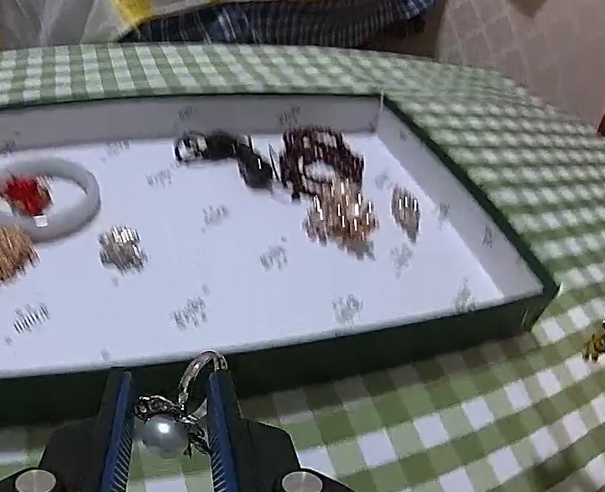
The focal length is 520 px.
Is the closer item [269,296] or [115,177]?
[269,296]

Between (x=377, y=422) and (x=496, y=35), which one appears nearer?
(x=377, y=422)

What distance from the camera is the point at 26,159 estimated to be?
0.283 meters

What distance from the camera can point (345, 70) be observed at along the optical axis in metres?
0.566

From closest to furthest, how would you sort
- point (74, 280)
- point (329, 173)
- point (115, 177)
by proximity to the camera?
point (74, 280) < point (115, 177) < point (329, 173)

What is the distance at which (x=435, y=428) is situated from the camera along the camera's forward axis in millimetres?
218

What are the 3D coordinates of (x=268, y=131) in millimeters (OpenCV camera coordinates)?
(-23, -83, 371)

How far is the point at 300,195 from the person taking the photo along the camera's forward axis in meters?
0.325

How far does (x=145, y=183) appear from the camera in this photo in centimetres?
30.1

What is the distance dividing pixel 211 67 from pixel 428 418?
1.332ft

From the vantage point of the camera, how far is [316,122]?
0.383 metres

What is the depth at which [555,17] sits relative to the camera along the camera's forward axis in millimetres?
1504

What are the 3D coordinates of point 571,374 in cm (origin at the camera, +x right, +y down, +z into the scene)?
(15.9, 7.0, 26.2)

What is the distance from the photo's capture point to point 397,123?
382mm

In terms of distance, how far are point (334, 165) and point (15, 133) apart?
0.702ft

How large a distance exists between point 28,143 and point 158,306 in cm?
16.5

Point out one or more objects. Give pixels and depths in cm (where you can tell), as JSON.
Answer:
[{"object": "red knot", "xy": [26, 196], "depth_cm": 24.9}, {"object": "pearl charm", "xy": [162, 436], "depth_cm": 10.6}, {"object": "green-edged tray", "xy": [520, 305], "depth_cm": 24.5}, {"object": "white jade bangle", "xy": [88, 198]}]
